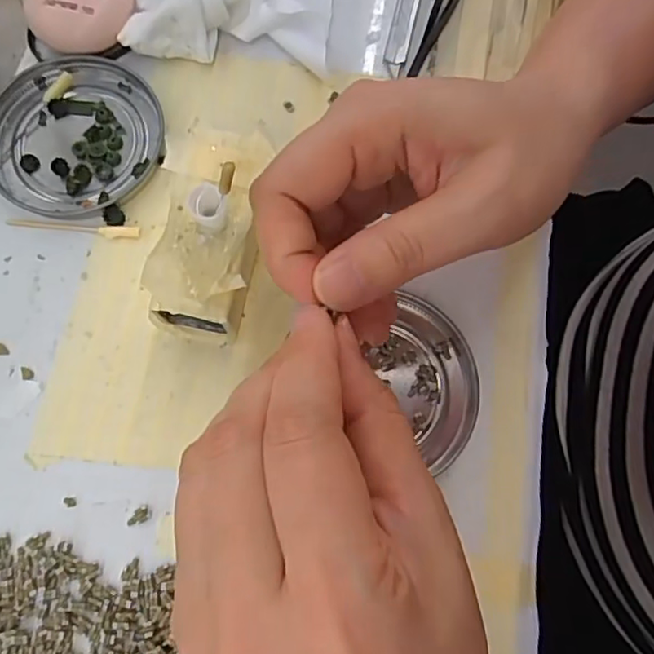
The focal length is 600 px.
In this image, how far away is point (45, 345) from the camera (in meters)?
0.25

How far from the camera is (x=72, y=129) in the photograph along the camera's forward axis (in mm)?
269

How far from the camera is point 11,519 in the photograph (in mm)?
230

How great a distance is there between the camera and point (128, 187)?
10.37 inches

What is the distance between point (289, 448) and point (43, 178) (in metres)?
0.20

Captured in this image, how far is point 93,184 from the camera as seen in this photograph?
0.26 metres

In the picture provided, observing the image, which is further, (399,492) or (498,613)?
(498,613)

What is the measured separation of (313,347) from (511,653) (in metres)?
0.15

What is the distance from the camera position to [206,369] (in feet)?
0.81

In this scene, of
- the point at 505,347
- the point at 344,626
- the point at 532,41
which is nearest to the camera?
the point at 344,626

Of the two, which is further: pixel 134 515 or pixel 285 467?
pixel 134 515

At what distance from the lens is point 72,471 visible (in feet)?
0.77

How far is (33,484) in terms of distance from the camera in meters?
0.23

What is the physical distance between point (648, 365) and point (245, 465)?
252 millimetres

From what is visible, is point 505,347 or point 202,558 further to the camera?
point 505,347

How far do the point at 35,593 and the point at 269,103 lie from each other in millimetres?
227

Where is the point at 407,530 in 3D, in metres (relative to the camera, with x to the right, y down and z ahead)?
(0.020, 0.051, 0.153)

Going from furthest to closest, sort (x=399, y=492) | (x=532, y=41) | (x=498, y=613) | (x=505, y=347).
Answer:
(x=532, y=41) > (x=505, y=347) > (x=498, y=613) > (x=399, y=492)

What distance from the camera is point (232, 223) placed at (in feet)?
0.75

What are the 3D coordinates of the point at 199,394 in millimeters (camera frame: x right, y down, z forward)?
(-52, 27, 245)

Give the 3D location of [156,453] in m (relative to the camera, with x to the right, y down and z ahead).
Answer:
(-0.068, 0.050, 0.239)

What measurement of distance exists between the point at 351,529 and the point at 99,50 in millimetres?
250

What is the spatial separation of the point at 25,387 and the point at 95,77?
14.8 cm
